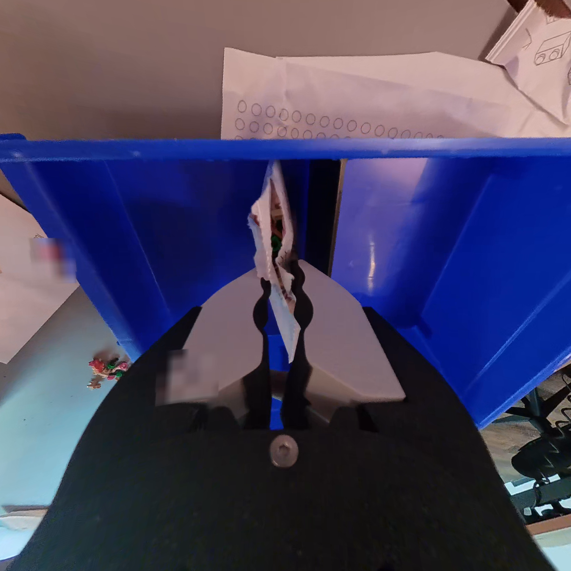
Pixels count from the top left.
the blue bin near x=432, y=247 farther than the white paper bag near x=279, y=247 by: 8cm
